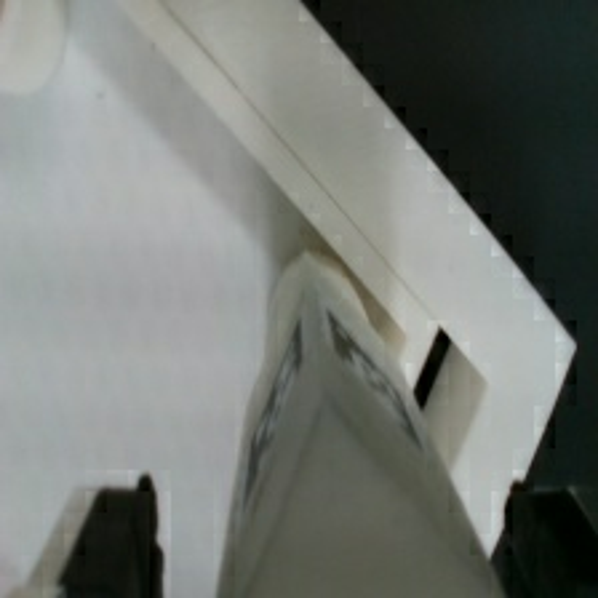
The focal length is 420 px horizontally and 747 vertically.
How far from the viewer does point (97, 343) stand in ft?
0.483

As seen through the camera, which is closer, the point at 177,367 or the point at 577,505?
the point at 577,505

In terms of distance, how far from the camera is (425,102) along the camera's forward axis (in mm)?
143

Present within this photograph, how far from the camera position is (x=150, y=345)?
0.148 m

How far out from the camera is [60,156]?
5.53 inches

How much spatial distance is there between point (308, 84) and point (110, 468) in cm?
10.5

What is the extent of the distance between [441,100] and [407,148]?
0.118ft

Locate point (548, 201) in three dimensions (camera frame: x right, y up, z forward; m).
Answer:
(0.086, 0.018, 0.148)

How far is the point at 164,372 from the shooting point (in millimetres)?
149

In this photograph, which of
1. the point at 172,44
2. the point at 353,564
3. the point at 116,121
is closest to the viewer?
the point at 353,564

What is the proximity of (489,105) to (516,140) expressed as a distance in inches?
0.46

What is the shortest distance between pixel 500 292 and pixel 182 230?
0.331ft

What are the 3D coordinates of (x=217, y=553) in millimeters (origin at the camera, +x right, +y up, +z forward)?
(-32, -54, 157)

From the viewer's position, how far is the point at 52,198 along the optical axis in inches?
5.58

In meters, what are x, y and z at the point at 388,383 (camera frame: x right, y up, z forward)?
(0.018, -0.011, 0.092)

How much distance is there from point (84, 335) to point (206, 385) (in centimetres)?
4.3

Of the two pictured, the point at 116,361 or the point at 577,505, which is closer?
the point at 577,505

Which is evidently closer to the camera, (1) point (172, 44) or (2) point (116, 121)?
(1) point (172, 44)

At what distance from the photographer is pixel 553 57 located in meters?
0.143

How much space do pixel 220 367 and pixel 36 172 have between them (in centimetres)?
7.1

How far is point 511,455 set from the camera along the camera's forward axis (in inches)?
4.97

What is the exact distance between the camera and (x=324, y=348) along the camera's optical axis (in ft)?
0.226

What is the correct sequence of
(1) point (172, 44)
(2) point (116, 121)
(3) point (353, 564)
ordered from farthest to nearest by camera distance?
(2) point (116, 121) → (1) point (172, 44) → (3) point (353, 564)
